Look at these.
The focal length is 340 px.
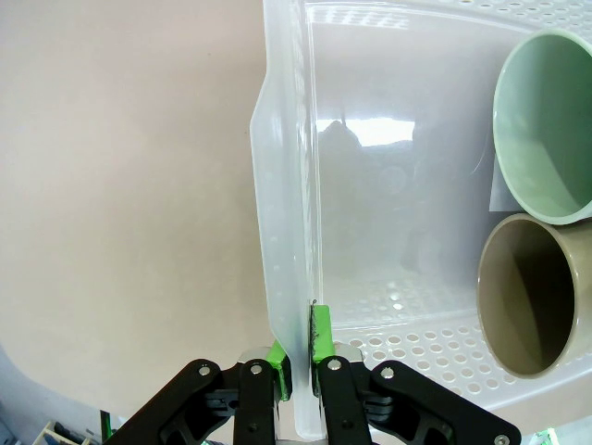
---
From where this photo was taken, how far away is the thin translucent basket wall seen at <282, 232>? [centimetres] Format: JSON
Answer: {"answer_cm": 10}
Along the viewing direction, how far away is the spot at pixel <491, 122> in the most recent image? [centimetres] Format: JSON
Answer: {"answer_cm": 19}
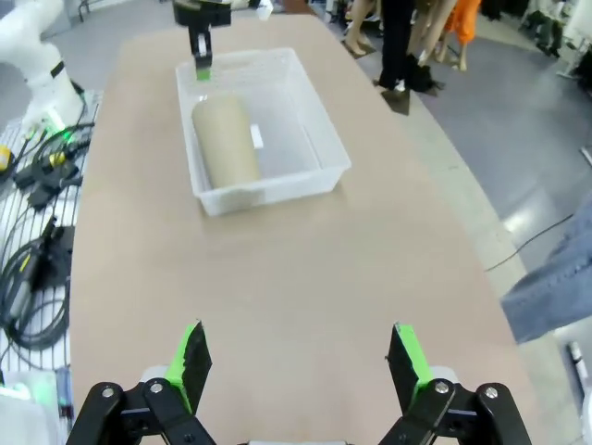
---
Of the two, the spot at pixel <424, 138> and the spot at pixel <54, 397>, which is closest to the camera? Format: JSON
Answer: {"answer": "spot at pixel <54, 397>"}
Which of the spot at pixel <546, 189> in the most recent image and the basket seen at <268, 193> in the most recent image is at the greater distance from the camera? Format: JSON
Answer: {"answer": "spot at pixel <546, 189> in the most recent image"}
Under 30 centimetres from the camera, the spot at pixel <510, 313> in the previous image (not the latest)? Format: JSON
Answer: {"answer": true}
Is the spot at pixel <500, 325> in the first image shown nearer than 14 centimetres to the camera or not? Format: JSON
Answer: {"answer": false}
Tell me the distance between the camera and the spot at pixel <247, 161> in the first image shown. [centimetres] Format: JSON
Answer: {"answer_cm": 20}
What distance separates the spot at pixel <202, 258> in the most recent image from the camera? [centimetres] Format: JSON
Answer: {"answer_cm": 43}
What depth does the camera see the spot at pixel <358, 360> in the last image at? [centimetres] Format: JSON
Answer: {"answer_cm": 38}
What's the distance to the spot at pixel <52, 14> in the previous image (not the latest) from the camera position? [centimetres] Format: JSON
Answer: {"answer_cm": 17}
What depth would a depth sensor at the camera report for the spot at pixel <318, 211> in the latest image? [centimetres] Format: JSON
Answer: {"answer_cm": 49}
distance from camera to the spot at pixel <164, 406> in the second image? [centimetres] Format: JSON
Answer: {"answer_cm": 8}
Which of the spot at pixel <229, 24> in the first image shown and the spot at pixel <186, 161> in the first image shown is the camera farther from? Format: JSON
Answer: {"answer": "spot at pixel <186, 161> in the first image shown"}
